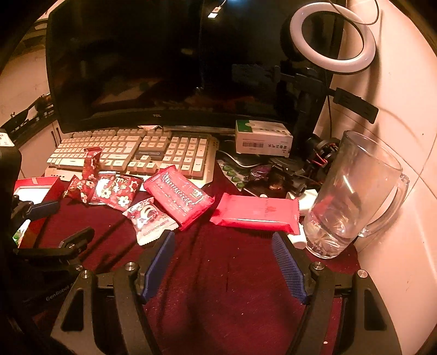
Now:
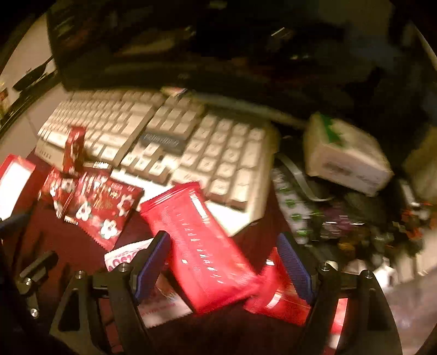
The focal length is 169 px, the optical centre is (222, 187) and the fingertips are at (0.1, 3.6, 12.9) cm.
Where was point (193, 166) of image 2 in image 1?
[170, 161]
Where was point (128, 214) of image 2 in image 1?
[135, 191]
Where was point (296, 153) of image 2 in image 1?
[231, 147]
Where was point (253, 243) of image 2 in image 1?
[209, 192]
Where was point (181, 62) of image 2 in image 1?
[150, 106]
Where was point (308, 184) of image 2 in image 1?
[240, 160]
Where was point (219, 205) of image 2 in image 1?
[187, 177]
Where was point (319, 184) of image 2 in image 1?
[249, 159]
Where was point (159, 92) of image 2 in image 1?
[141, 128]
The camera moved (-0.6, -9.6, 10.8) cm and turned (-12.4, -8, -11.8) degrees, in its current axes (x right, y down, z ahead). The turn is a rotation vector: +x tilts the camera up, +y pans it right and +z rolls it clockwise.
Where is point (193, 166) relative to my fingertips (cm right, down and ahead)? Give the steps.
Same point in image 1: (170, 161)
Lens distortion: small
Without the rotation = (170, 161) rotated by (12.4, 8, 11.8) degrees = (203, 115)
Shift in y = 115 - 166 = -51 px
Pixels from centre = 115 - 187 = -72 px
Depth = (focal length * move down - pixels from centre * move ahead) / shift = (169 * (-9.6) - (-72) * 10.8) / (-51) = (-1622.4 - (-777.6)) / (-51) = -844.8 / (-51) = 16.6 cm
Right of the camera = (x - centre x) * depth / focal length = (193 - 222) * 16.6 / 169 = -2.8 cm
Down from the camera = (y - centre y) * depth / focal length = (166 - 187) * 16.6 / 169 = -2.1 cm
Offset = (right, down, depth) - fingertips = (-2.8, -2.1, 16.6) - (0.1, 3.6, 12.9) = (-2.9, -5.7, 3.7) cm
Between the fingers? no
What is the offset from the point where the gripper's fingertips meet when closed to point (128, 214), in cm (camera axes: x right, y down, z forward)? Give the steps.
Same point in image 1: (135, 191)
Lens distortion: significant, but it mostly cancels in the depth
Without the rotation = (135, 191) rotated by (12.4, 8, 11.8) degrees = (166, 140)
Shift in y = 140 - 214 = -74 px
Pixels from centre = 140 - 187 = -47 px
Depth = (focal length * move down - pixels from centre * move ahead) / shift = (169 * (-9.6) - (-47) * 10.8) / (-74) = (-1622.4 - (-507.6)) / (-74) = -1114.8 / (-74) = 15.1 cm
Right of the camera ≈ -9.6 cm
Down from the camera ≈ 2.7 cm
Offset = (right, down, depth) - fingertips = (-9.6, 2.7, 15.1) - (0.1, 3.6, 12.9) = (-9.7, -0.9, 2.2) cm
Between the fingers? no
